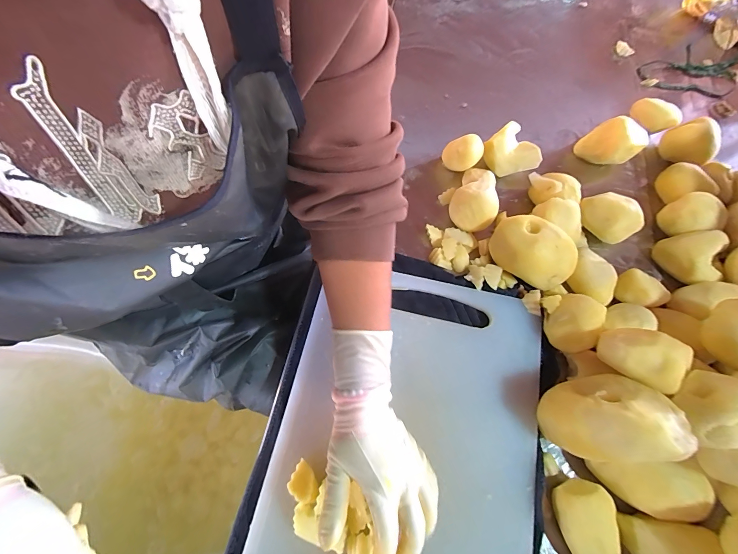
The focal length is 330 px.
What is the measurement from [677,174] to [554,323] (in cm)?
32.0

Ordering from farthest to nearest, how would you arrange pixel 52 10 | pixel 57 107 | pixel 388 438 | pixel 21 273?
pixel 388 438 → pixel 21 273 → pixel 57 107 → pixel 52 10

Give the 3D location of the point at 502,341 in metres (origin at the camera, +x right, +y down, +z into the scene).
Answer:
(0.159, 0.077, 0.389)

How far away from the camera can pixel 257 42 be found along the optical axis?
0.17 meters

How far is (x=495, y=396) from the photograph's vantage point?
1.209 ft

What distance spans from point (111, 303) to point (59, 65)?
15.3 cm

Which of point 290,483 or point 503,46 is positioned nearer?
point 290,483

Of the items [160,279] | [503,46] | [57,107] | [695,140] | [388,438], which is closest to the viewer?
[57,107]

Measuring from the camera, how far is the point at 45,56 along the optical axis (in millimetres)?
140

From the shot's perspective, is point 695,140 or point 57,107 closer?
point 57,107

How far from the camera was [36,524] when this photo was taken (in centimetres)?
21.7

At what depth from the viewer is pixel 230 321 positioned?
407mm

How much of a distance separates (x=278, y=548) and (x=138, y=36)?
0.40 meters

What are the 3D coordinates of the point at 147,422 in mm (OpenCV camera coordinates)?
(-483, 317, 712)

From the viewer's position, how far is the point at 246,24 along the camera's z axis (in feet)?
0.53

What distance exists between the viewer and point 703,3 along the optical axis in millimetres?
598

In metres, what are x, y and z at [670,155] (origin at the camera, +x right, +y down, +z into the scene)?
(0.460, -0.184, 0.498)

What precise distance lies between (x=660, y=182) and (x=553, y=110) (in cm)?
19.4

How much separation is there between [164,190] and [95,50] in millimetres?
70

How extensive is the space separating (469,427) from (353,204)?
27.0 cm

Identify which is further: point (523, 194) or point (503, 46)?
point (503, 46)

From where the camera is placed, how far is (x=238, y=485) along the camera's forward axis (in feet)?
2.40

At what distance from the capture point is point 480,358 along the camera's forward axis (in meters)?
0.39
